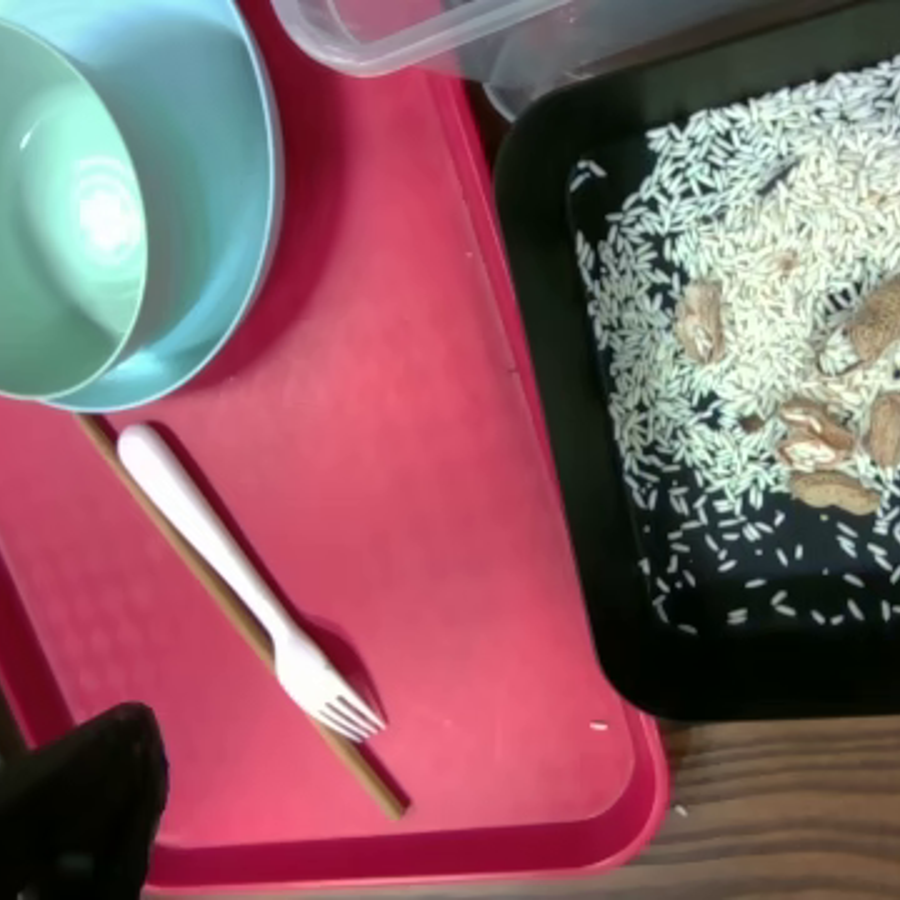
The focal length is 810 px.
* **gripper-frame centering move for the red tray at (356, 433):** left 2.9 inches, then down 1.9 inches
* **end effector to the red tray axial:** 7.9 inches
